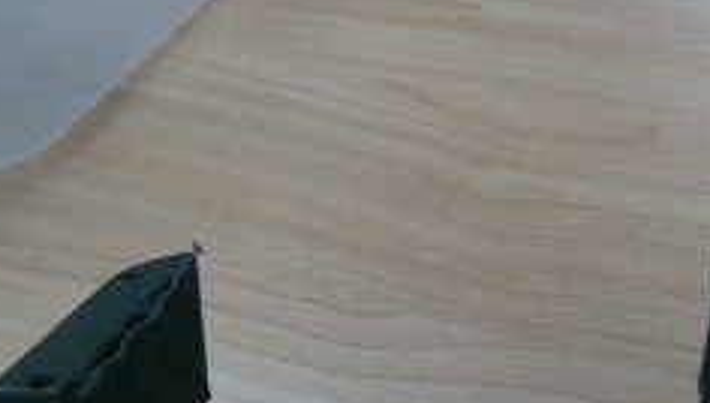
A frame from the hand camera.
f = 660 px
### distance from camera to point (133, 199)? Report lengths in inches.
Depth: 8.5in.

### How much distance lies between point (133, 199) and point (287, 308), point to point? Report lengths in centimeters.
6.8cm

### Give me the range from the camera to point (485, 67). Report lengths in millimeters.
It's 248mm away.

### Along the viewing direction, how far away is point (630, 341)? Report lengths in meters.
Estimated at 0.169m.

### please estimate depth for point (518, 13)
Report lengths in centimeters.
I'd say 27.0cm.

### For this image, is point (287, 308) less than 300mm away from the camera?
yes

